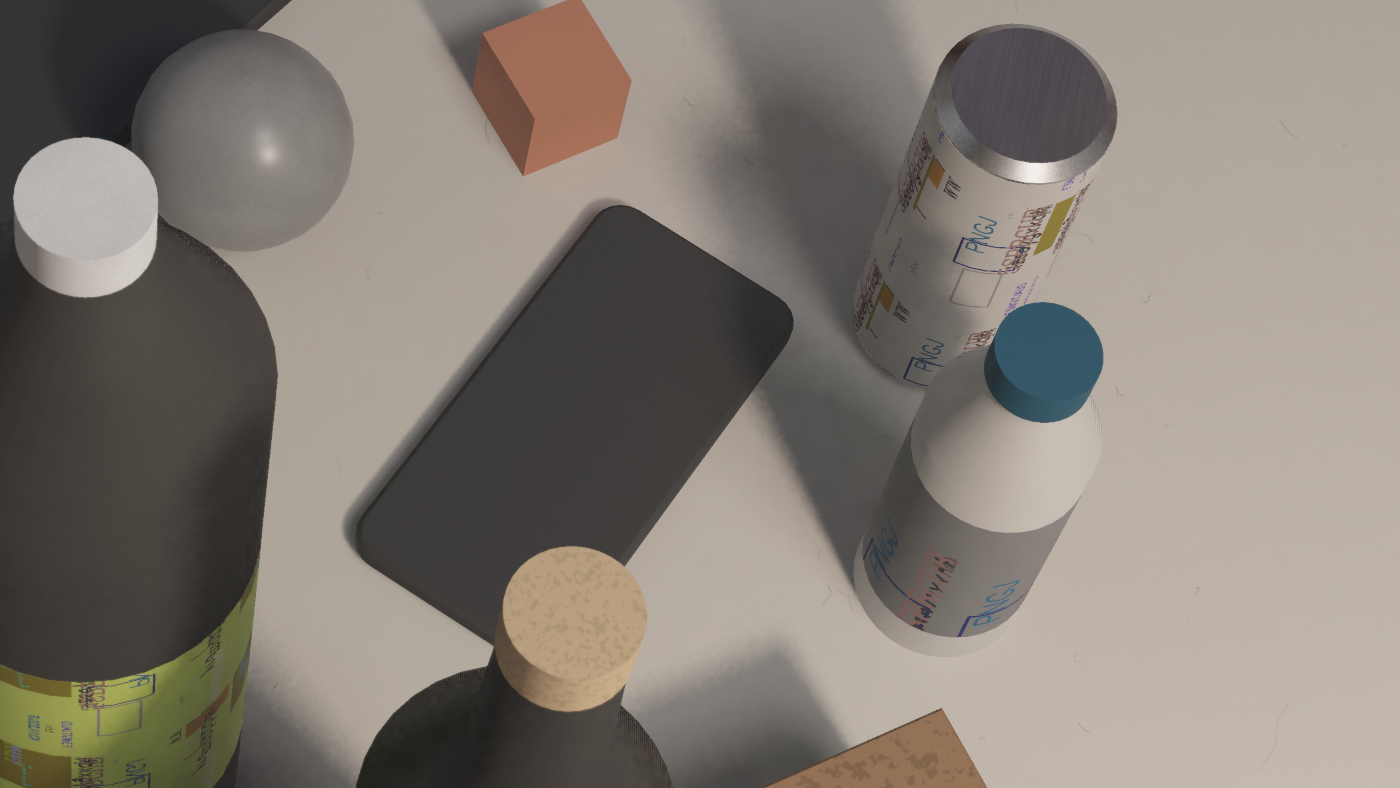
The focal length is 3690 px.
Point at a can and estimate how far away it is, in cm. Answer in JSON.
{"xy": [982, 196], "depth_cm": 104.2}
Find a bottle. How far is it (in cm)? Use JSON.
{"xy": [983, 484], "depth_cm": 101.1}
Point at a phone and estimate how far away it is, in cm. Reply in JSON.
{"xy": [576, 417], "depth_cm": 111.3}
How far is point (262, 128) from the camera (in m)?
1.079
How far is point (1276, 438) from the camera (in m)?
1.156
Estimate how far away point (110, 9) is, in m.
1.155
